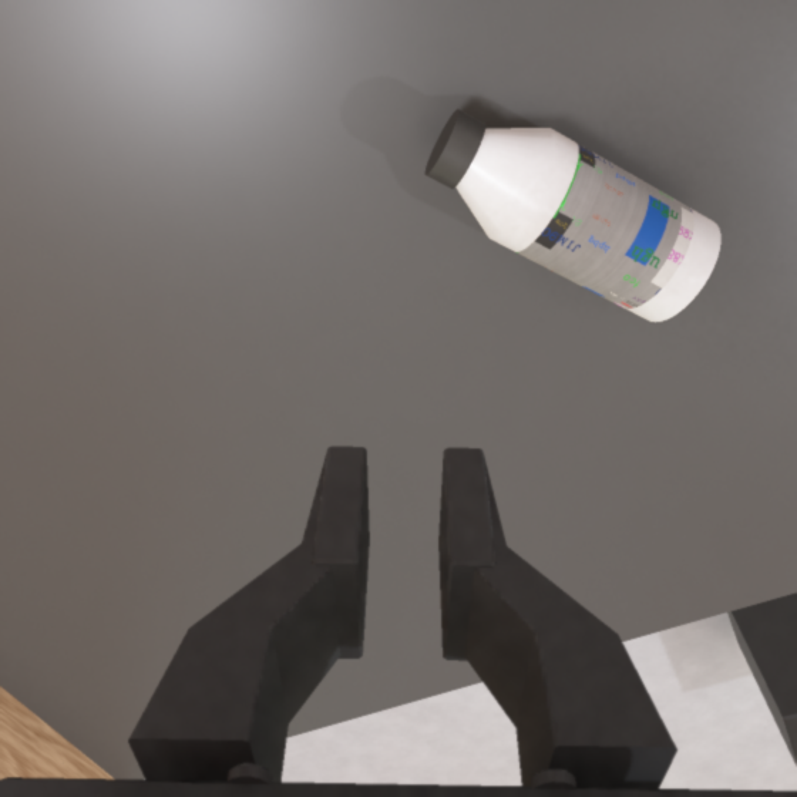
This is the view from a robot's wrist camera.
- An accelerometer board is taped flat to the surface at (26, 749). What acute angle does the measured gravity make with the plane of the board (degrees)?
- 0 deg.
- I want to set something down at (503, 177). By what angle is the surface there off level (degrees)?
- 29 deg.
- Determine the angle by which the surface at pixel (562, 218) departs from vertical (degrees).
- 87 deg.
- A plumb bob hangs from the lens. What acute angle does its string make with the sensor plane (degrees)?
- 57 deg.
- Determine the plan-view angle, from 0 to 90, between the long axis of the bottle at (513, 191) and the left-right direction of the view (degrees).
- 27 deg.
